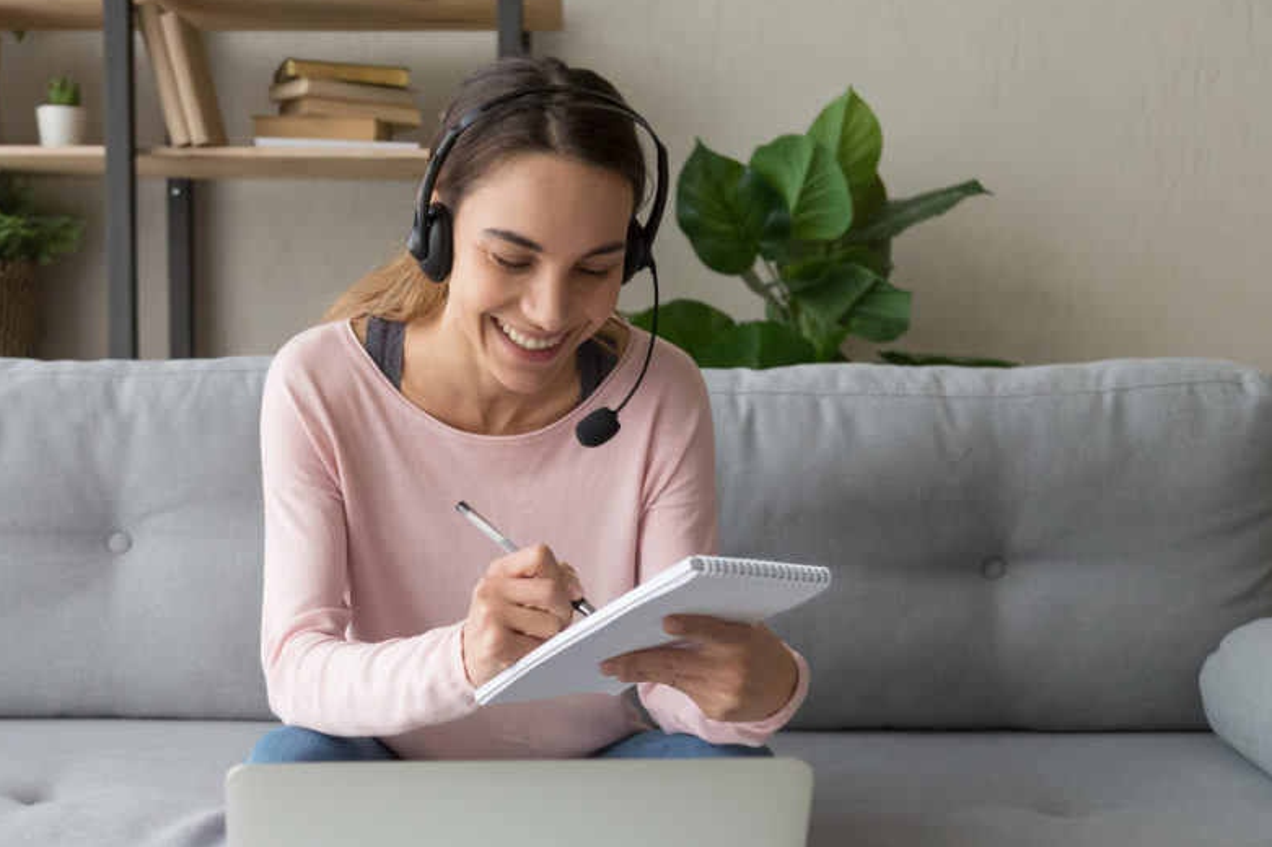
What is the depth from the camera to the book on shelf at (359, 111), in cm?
254.5
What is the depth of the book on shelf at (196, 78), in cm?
253.5
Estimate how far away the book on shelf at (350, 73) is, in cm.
254.3
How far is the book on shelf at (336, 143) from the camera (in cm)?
252.1
